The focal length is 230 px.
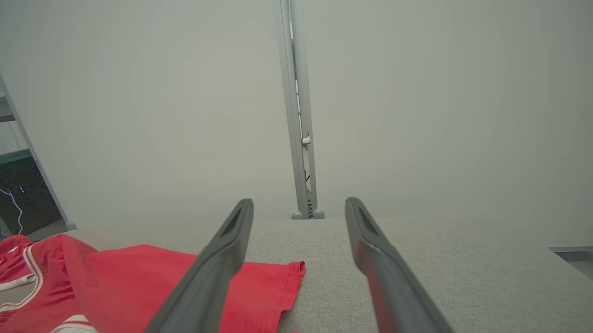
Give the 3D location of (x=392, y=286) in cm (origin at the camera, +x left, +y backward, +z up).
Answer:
(-2.8, -6.5, -3.5)

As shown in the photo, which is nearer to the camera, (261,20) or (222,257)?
(222,257)

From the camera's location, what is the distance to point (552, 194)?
2.060 ft

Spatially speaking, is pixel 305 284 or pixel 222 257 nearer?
pixel 222 257

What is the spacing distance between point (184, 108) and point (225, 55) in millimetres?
204

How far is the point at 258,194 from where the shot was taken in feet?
2.468

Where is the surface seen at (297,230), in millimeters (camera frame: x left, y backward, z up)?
(-3, -437, -126)

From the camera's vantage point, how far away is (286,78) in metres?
0.637

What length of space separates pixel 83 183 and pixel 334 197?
2.995ft

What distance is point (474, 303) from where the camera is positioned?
0.247 meters

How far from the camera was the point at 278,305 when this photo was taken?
247 mm

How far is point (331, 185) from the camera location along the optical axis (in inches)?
28.75

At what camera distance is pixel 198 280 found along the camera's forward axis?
0.213ft

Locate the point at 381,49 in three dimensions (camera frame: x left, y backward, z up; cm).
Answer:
(-22.0, -58.6, 30.1)

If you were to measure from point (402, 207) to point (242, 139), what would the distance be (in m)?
0.544

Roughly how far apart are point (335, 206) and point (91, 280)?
2.021 feet

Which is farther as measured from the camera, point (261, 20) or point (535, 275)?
point (261, 20)

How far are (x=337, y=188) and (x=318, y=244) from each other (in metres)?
0.369

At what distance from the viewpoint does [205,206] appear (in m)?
0.786

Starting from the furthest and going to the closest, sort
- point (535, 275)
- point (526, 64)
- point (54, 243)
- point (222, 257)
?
point (526, 64)
point (54, 243)
point (535, 275)
point (222, 257)

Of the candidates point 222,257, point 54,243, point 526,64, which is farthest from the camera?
point 526,64

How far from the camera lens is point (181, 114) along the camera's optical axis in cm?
69.7

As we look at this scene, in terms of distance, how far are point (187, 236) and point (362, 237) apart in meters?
0.447
